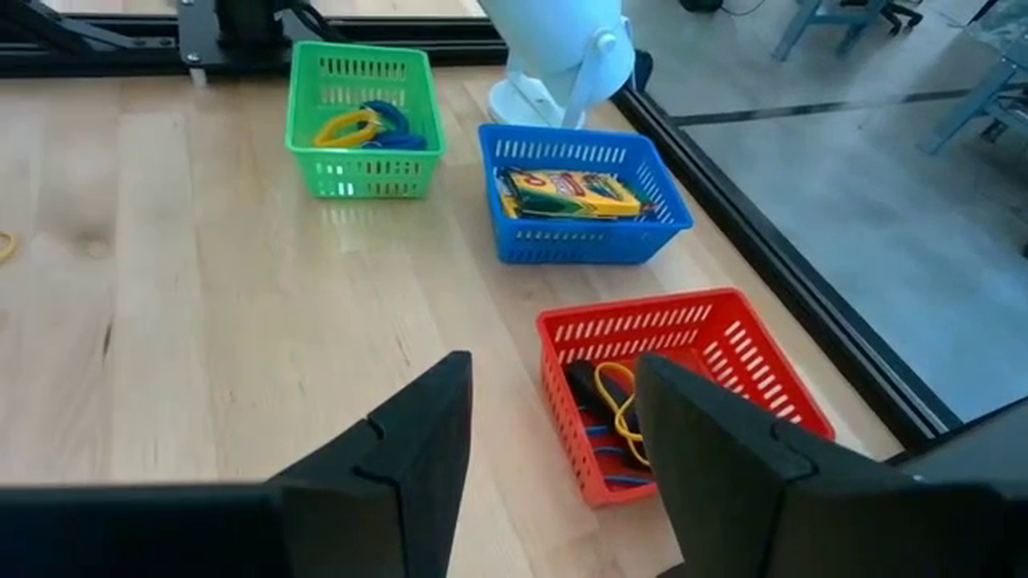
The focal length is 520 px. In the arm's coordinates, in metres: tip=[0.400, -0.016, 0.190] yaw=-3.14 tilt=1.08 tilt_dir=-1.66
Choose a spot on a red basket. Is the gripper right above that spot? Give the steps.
Red basket: at (702, 336)
Where the gripper would land: below the image
Error right in the image ≈ 0.160 m
Error up in the image ≈ 0.161 m
Image right, in the arm's axes = (cos(yaw), sin(yaw)) = (cos(-3.14), sin(-3.14)) = (-1.000, -0.002)
Image up, in the arm's axes = (-sin(yaw), cos(yaw)) = (0.002, -1.000)
Move = error right * image right + error up * image up = 0.160 * (-1.000, -0.002) + 0.161 * (0.002, -1.000) = (-0.160, -0.161) m
Goal = tip + move = (0.400, -0.016) + (-0.160, -0.161) = (0.240, -0.177) m
Length of the move = sqrt((-0.160)^2 + (-0.161)^2) = 0.227 m
Lined up (within 0.02 m)? 0.227 >= 0.02, so no
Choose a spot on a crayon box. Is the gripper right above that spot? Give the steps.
Crayon box: at (579, 193)
Where the gripper would land: below the image
Error right in the image ≈ 0.070 m
Error up in the image ≈ 0.272 m
Image right, in the arm's axes = (cos(yaw), sin(yaw)) = (cos(-3.14), sin(-3.14)) = (-1.000, -0.002)
Image up, in the arm's axes = (-sin(yaw), cos(yaw)) = (0.002, -1.000)
Move = error right * image right + error up * image up = 0.070 * (-1.000, -0.002) + 0.272 * (0.002, -1.000) = (-0.069, -0.272) m
Goal = tip + move = (0.400, -0.016) + (-0.069, -0.272) = (0.331, -0.288) m
Length of the move = sqrt((-0.069)^2 + (-0.272)^2) = 0.281 m
Lined up (within 0.02 m)? 0.281 >= 0.02, so no
